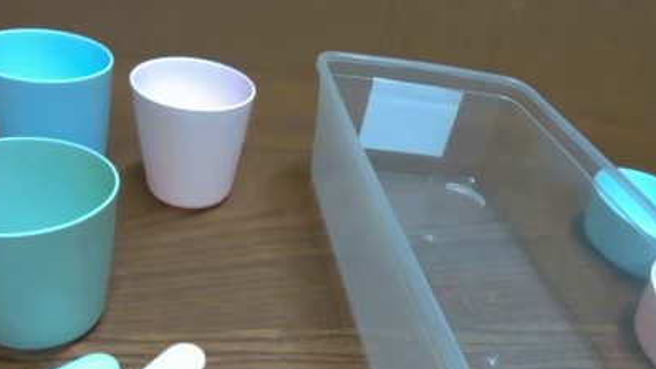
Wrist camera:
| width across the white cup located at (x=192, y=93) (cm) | 6.3 |
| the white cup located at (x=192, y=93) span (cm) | 10.2 |
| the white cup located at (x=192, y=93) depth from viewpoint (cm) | 37.3 |
